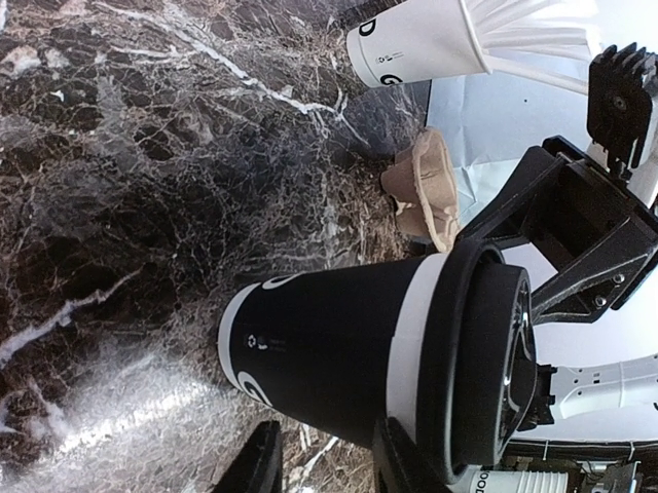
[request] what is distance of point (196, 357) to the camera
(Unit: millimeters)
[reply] 148 mm
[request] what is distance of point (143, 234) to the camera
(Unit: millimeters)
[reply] 132 mm
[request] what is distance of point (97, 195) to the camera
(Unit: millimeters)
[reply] 116 mm
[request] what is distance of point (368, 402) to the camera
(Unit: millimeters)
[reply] 97 mm
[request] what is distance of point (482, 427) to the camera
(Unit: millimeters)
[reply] 81 mm
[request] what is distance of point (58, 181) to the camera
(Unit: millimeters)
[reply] 103 mm
